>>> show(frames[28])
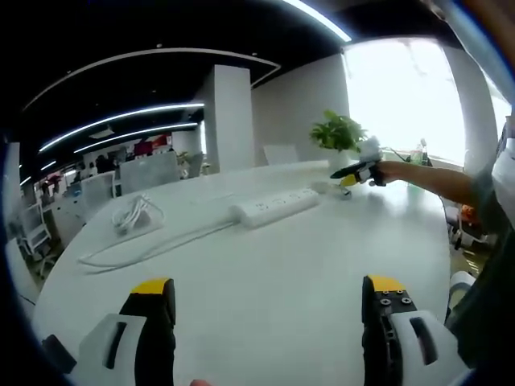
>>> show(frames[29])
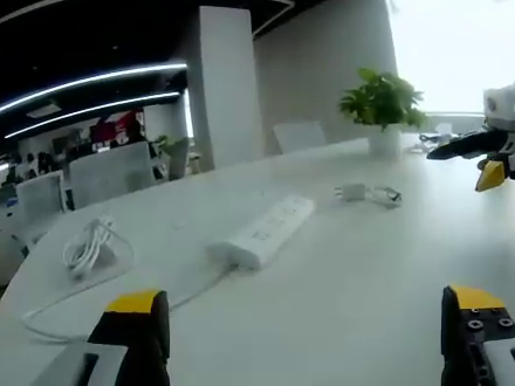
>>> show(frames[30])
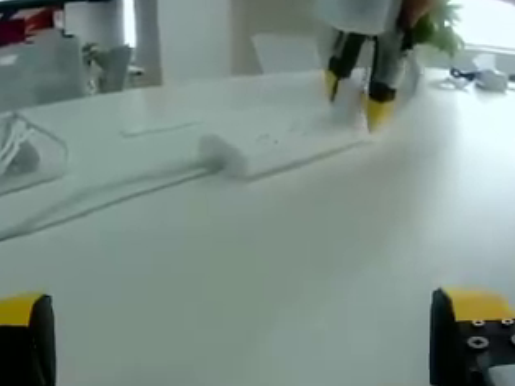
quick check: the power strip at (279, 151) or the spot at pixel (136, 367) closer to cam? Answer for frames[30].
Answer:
the spot at pixel (136, 367)
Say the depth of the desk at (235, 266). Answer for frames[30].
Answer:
0.189 meters
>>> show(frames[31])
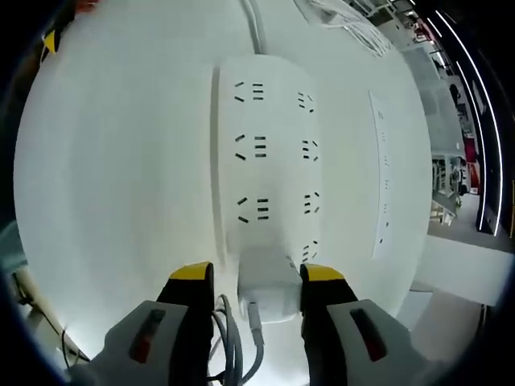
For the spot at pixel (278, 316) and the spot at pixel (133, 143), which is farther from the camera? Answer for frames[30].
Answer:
the spot at pixel (133, 143)
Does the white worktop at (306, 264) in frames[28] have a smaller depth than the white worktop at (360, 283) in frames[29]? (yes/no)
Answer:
yes
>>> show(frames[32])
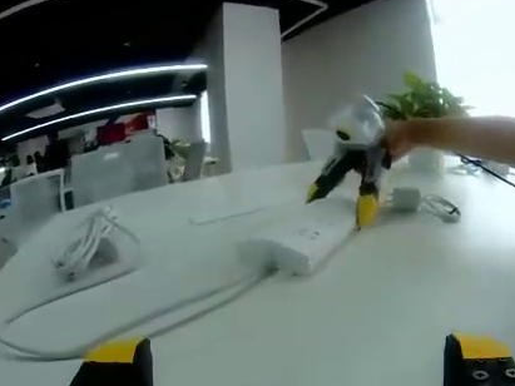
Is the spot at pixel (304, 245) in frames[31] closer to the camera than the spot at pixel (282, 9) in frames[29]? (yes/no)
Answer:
yes
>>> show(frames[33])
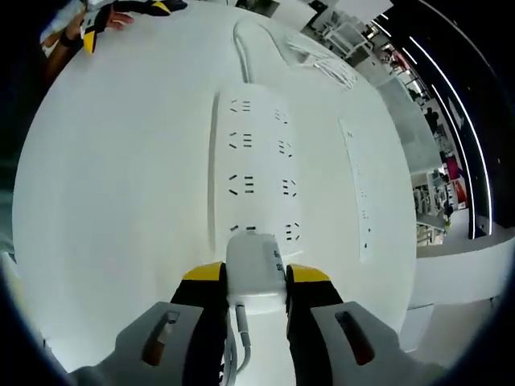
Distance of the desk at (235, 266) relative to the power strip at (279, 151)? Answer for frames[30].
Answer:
0.165 meters
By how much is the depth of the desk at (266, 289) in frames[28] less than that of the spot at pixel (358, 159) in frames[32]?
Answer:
0.271 meters
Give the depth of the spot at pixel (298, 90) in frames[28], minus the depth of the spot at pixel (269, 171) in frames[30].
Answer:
2.030 meters
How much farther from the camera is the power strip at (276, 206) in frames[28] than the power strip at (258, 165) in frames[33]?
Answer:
0.165 meters
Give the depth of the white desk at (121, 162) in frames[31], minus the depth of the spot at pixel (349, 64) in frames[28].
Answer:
-1.482 meters
